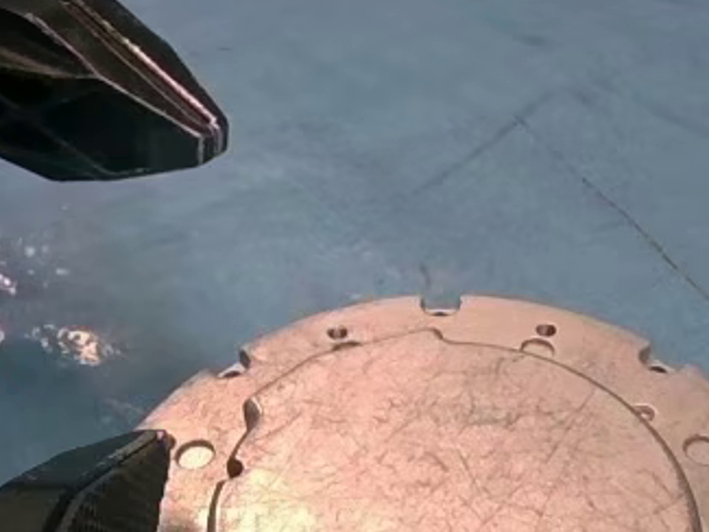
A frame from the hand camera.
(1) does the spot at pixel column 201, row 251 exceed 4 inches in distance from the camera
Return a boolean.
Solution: True
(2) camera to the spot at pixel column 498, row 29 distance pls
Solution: The camera is 12.7 inches from the spot at pixel column 498, row 29.
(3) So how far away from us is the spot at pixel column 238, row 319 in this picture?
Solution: 8.0 inches or so.
